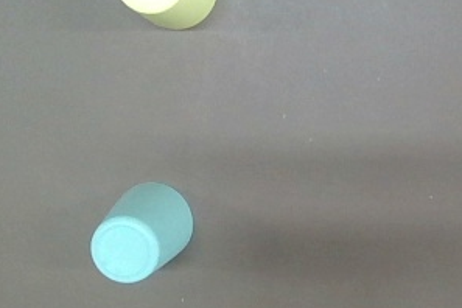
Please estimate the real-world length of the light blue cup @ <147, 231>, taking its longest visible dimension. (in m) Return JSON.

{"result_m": 0.098}

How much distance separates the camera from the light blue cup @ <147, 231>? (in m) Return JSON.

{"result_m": 0.480}

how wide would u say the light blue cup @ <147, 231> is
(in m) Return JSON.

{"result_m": 0.065}

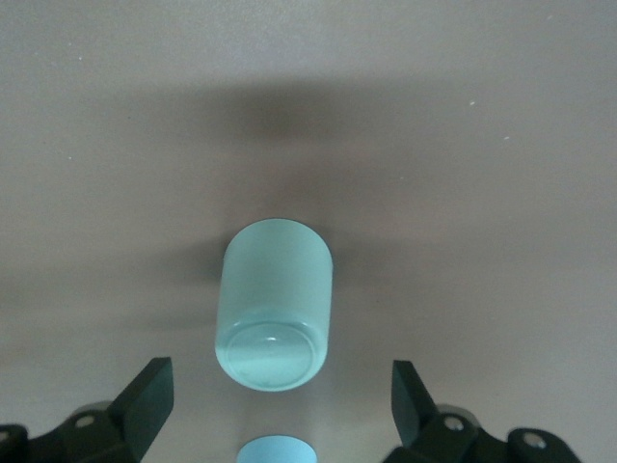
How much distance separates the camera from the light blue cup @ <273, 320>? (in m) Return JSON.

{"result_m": 0.179}

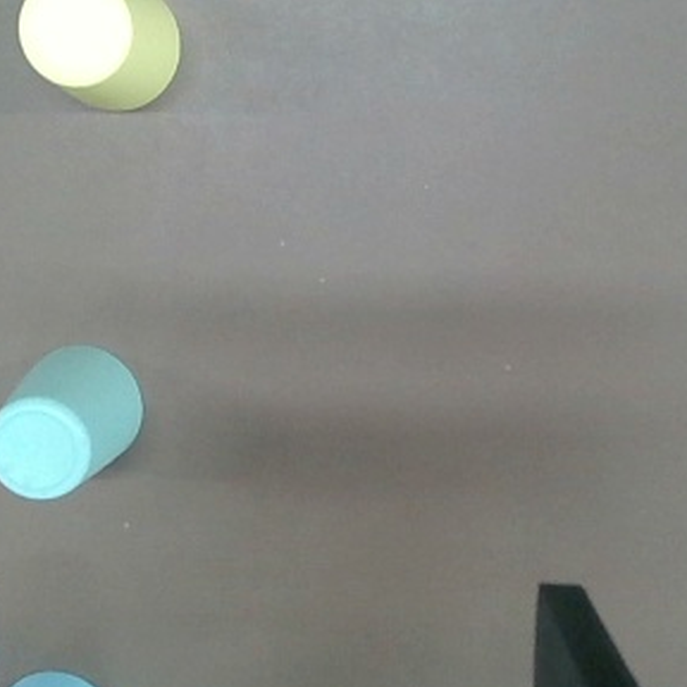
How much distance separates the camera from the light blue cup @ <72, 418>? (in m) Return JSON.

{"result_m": 0.482}

